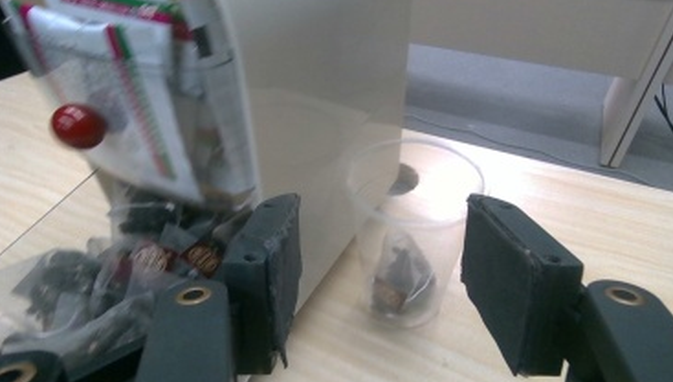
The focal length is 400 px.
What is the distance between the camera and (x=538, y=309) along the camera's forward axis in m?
0.069

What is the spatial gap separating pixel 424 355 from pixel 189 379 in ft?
0.642

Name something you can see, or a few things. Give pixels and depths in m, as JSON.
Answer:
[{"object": "cup", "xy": [417, 191], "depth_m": 0.229}]

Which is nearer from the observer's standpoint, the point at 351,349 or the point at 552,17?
the point at 351,349

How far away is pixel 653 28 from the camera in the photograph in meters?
1.081

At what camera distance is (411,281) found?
20.4 cm

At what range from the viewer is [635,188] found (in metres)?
0.327

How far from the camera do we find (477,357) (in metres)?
0.219

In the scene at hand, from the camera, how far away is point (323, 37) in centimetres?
16.0

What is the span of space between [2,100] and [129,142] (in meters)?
0.472

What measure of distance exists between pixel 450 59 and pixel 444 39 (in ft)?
2.593

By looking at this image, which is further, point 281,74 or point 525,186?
point 525,186

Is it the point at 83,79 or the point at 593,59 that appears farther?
the point at 593,59

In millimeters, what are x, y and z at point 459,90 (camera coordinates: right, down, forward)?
(567, -461, 1827)

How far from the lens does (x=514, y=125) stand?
5.179 ft

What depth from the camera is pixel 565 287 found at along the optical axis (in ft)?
0.220

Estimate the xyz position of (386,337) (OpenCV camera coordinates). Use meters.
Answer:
(0.029, 0.085, 0.231)

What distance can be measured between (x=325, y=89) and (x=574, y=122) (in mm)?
1737
